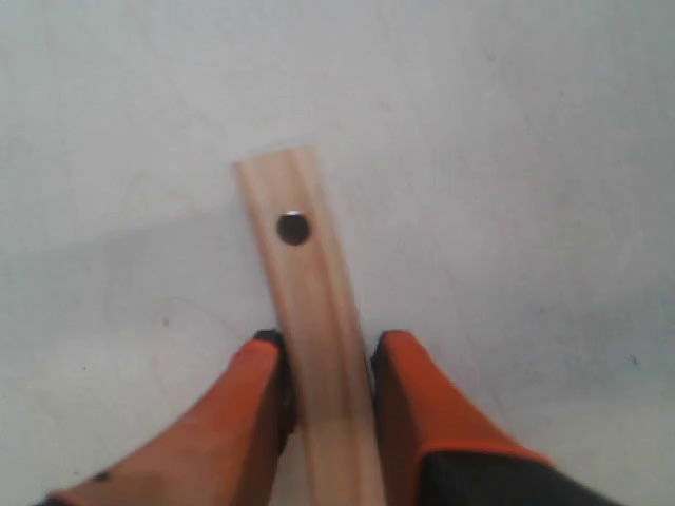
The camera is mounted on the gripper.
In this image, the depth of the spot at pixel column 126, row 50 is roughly 118 mm.
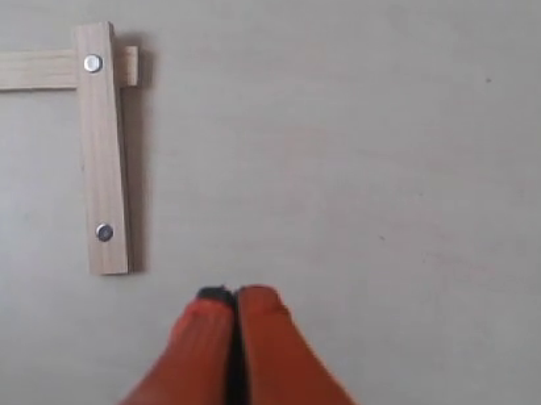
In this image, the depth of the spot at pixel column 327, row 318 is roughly 270 mm.
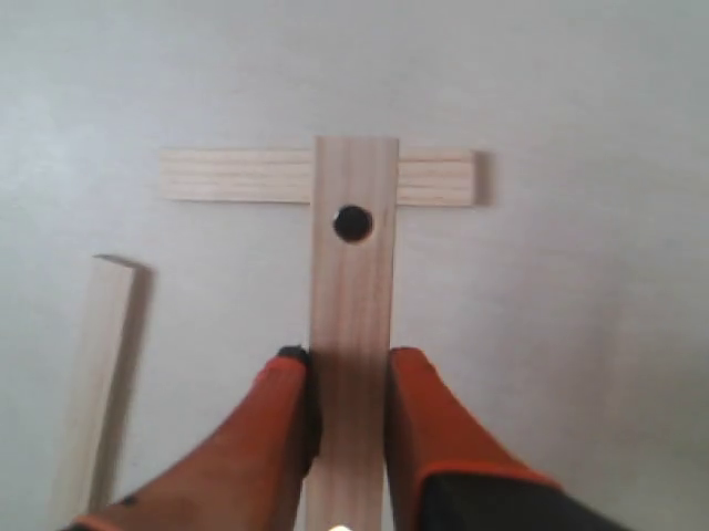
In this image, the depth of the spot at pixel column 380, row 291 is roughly 100 mm.
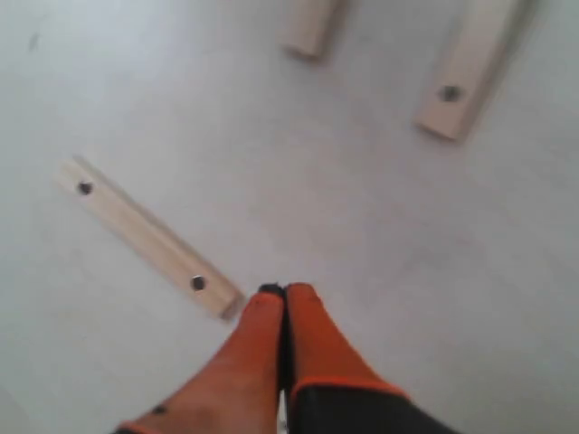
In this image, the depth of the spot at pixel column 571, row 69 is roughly 196 mm.
